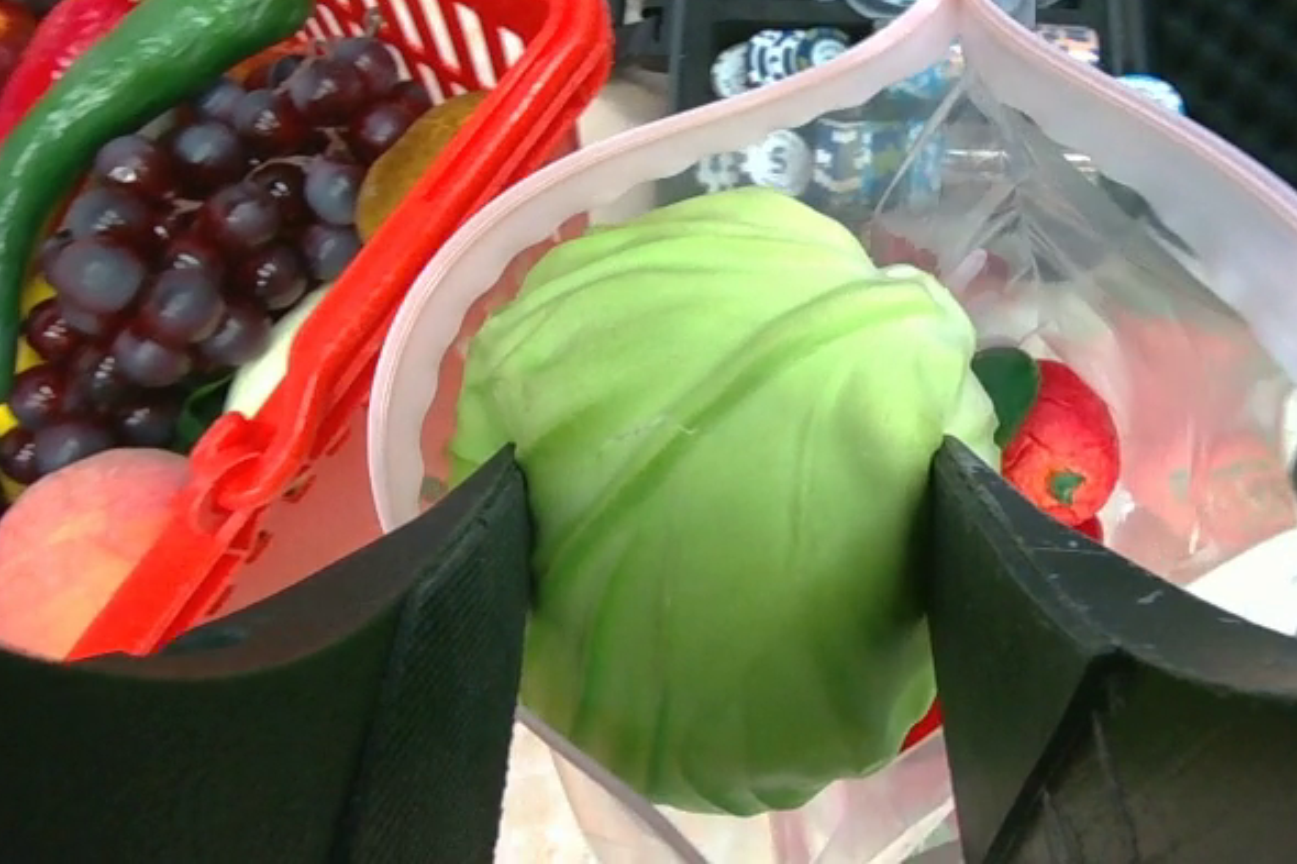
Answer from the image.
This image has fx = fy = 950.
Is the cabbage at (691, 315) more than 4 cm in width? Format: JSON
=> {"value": true}
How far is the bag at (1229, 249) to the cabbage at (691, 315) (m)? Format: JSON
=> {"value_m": 0.07}
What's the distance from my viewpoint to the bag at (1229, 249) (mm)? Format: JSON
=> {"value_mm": 128}
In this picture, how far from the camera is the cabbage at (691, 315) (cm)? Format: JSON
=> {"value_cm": 13}
